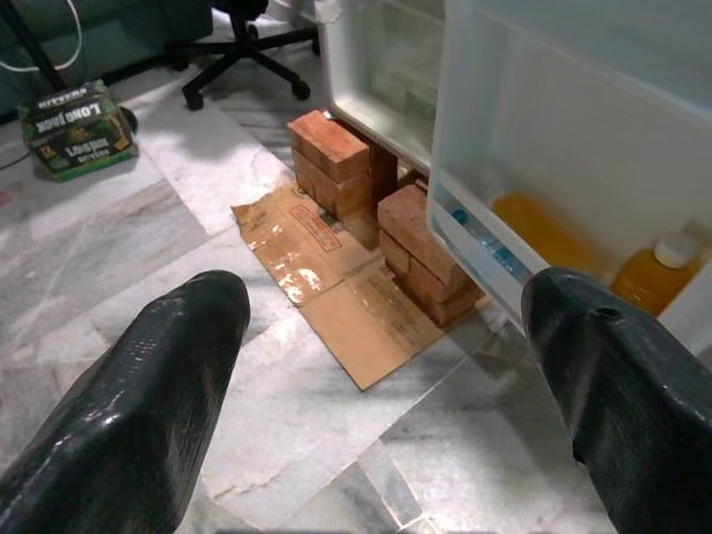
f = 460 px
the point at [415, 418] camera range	32 in
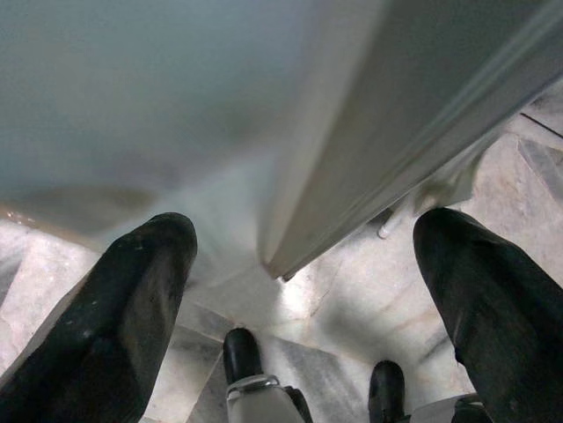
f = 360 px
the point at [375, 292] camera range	28 in
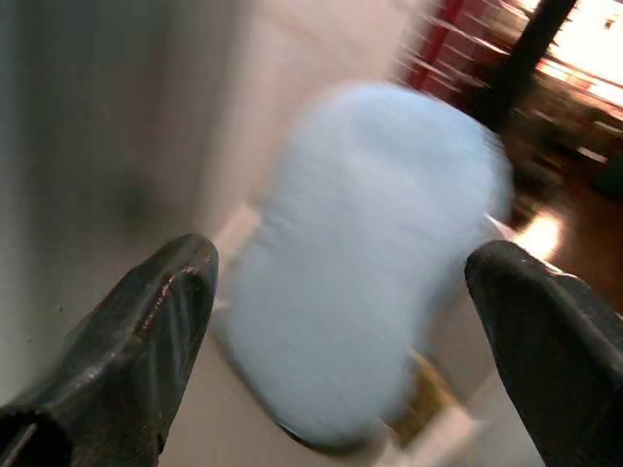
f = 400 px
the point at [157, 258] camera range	3 in
